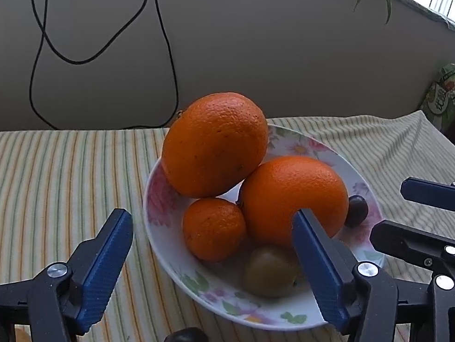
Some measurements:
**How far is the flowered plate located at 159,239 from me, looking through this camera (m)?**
0.157

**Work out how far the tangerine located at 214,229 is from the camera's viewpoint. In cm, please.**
15.0

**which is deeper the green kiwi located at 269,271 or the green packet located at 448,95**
green packet

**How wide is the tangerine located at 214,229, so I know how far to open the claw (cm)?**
3.7

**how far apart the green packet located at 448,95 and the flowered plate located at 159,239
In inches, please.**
33.4

